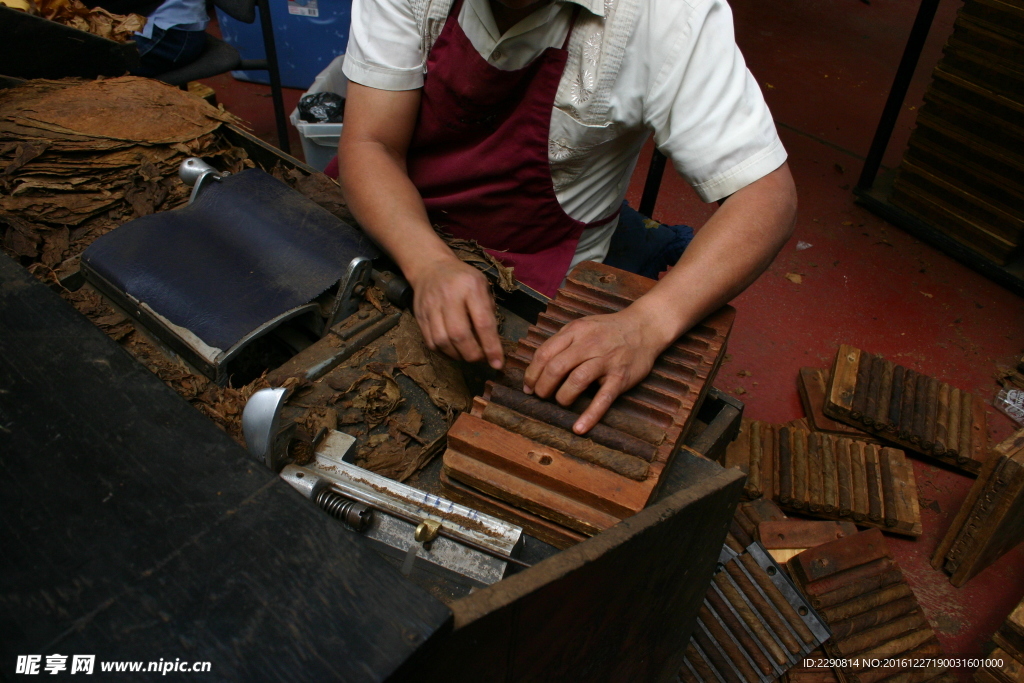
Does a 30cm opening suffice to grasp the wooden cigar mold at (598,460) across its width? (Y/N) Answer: Y
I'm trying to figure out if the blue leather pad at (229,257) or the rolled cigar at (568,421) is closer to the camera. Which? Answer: Going with the rolled cigar.
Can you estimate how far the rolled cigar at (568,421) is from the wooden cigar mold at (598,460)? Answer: Best guess: 4.5cm.
